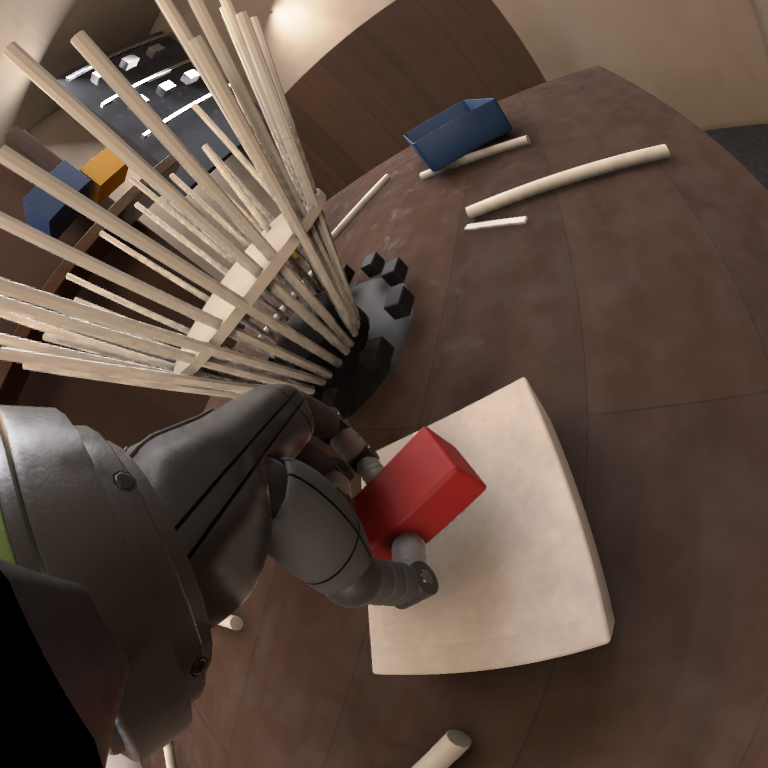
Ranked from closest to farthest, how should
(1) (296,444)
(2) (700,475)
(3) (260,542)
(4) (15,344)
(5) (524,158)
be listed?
(3) (260,542), (1) (296,444), (2) (700,475), (4) (15,344), (5) (524,158)

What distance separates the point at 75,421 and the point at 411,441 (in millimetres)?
1394

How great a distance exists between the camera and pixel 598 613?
0.293 feet

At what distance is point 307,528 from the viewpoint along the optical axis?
0.07 meters

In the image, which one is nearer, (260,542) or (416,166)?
(260,542)

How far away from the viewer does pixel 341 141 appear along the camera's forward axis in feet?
4.81

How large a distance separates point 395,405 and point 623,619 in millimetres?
257

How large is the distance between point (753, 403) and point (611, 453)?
0.344ft

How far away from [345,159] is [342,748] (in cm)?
210.7

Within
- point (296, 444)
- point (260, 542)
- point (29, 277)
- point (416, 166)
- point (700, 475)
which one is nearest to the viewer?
point (260, 542)

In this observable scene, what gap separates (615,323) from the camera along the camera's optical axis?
0.20 m

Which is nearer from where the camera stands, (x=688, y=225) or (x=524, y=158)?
(x=688, y=225)

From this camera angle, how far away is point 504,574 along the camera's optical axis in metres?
0.12

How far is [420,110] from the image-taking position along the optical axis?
1225 mm

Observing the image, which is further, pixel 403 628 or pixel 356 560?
pixel 403 628

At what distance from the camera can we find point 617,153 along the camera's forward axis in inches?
10.86

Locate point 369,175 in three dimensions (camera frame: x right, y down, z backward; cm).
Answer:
(-4.6, -66.3, -91.8)

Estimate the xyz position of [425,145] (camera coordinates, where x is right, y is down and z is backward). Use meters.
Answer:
(0.073, -0.422, -0.483)

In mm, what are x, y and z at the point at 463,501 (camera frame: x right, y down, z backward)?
(32, 47, -125)

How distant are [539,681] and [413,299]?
0.35m

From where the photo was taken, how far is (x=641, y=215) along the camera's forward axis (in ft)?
0.73

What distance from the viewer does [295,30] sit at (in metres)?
1.11

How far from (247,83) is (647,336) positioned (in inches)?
102.24
